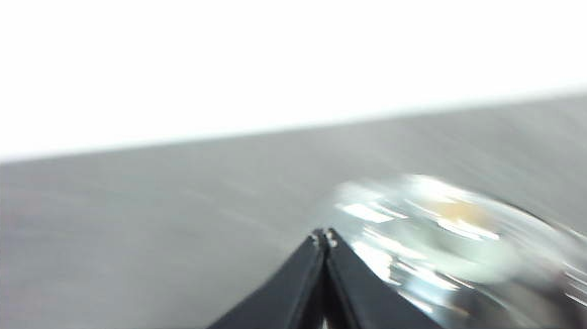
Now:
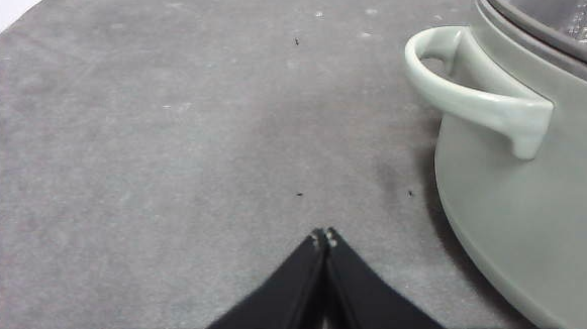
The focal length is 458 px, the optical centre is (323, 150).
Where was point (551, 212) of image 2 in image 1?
out of view
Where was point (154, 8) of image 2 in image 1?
[36, 202]
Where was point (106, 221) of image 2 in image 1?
out of view
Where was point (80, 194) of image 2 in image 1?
out of view
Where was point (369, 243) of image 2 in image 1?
out of view
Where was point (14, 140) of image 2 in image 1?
out of view
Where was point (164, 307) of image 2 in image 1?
out of view
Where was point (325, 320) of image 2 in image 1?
on the gripper
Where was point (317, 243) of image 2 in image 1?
on the gripper
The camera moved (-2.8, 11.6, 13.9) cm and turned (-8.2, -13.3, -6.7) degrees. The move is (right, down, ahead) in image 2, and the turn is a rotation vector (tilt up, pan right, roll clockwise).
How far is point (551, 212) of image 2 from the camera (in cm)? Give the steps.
Match in image 1: out of view, so can't triangulate
Estimated depth: about 17.8 cm
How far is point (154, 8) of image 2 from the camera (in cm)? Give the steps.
Match in image 1: (36, 202)
Lens distortion: small
Without the rotation = (36, 202) rotated by (8.2, 13.3, 6.7) degrees = (168, 110)
Shift in y = 110 - 8 = 102 px
Pixels from centre = 110 - 150 = -40 px
Depth = (focal length * move down - pixels from centre * move ahead) / shift = (458 * 11.6 - (-40) * 13.9) / 102 = (5312.8 - (-556)) / 102 = 5868.8 / 102 = 57.5 cm
